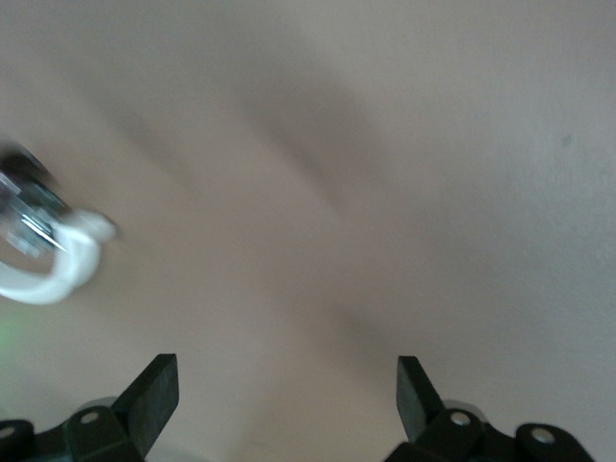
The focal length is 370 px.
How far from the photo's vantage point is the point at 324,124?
21.2 centimetres

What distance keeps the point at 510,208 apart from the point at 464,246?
0.112ft

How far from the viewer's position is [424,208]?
222mm

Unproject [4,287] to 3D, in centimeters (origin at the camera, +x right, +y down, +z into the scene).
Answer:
(-26.6, 4.5, 32.1)

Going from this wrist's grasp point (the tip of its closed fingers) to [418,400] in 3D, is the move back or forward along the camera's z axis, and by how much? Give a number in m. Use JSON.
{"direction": "back", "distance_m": 0.046}

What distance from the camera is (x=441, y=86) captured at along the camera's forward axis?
0.621ft

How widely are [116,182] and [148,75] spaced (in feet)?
0.271

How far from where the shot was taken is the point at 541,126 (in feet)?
0.616

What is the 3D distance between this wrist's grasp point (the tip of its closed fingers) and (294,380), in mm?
168

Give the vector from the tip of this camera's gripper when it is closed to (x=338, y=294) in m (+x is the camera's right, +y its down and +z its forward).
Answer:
(0.030, -0.020, 0.102)

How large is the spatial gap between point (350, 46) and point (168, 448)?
453mm

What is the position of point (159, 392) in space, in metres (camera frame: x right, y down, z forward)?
(-0.055, 0.057, 0.133)

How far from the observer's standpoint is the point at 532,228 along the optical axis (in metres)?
0.213

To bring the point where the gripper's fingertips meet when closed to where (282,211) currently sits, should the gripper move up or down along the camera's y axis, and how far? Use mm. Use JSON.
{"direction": "up", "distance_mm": 78}

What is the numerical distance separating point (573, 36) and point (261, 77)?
0.152 meters

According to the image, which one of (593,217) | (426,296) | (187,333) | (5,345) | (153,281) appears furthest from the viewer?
(5,345)

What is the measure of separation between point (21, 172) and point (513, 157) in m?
0.322

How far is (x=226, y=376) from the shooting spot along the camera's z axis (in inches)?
13.33

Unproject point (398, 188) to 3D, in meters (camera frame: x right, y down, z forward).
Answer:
(0.052, -0.028, 0.220)

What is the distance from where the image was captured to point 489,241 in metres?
0.222

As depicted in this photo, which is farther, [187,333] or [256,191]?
[187,333]

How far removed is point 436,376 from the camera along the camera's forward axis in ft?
0.925

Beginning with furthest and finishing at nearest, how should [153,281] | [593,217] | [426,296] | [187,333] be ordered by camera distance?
[187,333]
[153,281]
[426,296]
[593,217]

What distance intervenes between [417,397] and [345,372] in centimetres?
19.1

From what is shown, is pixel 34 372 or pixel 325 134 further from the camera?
pixel 34 372

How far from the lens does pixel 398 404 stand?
0.146 meters

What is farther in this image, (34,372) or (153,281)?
(34,372)
